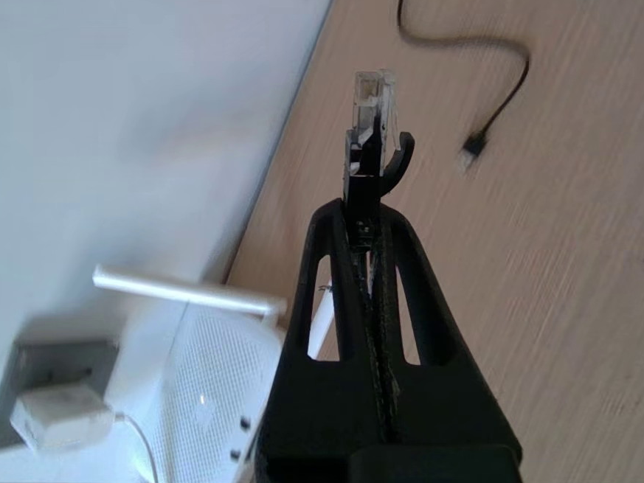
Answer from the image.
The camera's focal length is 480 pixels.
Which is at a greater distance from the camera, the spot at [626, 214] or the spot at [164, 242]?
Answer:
spot at [164, 242]
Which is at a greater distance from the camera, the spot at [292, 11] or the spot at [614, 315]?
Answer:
spot at [292, 11]
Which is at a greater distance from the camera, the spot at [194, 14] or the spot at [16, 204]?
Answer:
spot at [194, 14]
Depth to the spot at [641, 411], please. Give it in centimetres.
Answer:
30.8
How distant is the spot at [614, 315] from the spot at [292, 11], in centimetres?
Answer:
38.6
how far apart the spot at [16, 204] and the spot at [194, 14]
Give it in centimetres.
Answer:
20.3
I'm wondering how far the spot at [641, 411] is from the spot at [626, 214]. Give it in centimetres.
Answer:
13.0
